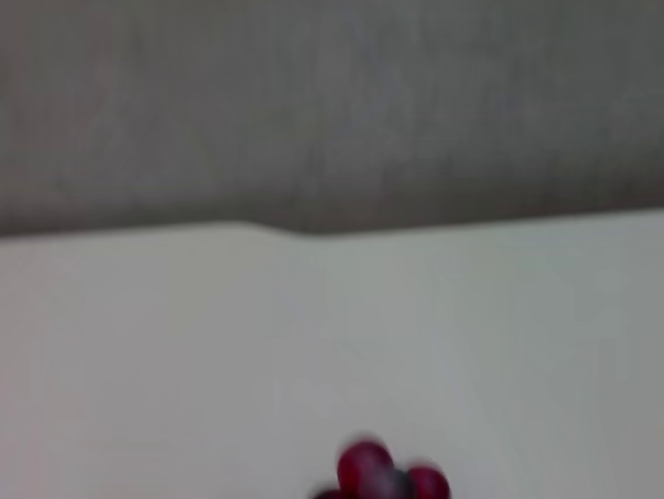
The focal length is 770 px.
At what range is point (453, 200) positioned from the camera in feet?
1.622

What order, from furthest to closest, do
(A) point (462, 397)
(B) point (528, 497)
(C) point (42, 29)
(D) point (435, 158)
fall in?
1. (D) point (435, 158)
2. (C) point (42, 29)
3. (A) point (462, 397)
4. (B) point (528, 497)

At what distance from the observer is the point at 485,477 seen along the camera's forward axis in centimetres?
29.6

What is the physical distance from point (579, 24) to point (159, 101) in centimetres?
24.4

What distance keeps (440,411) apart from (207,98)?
217mm

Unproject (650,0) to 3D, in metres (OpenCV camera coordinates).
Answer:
(0.185, -0.145, 0.455)

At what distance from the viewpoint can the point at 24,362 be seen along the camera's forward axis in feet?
1.101

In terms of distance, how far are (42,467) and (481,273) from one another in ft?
0.769

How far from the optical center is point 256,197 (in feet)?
1.527

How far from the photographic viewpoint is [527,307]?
0.390 m

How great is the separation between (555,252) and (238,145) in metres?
0.189

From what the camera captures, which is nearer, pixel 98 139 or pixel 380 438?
pixel 380 438

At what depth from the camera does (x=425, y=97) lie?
17.92 inches

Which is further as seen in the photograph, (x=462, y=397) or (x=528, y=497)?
(x=462, y=397)

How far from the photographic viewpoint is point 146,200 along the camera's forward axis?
1.482 feet

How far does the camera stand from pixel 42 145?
0.424 meters

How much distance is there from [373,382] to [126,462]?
0.350 feet

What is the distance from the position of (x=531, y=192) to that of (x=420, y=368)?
0.203 m

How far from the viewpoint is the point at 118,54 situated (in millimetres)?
407

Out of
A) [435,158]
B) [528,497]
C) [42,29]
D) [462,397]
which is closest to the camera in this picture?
[528,497]

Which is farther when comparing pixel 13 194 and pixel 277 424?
pixel 13 194

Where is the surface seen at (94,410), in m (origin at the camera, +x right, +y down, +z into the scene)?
(-0.095, 0.065, 0.313)

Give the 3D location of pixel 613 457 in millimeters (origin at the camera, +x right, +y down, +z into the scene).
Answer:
(110, 82, 309)
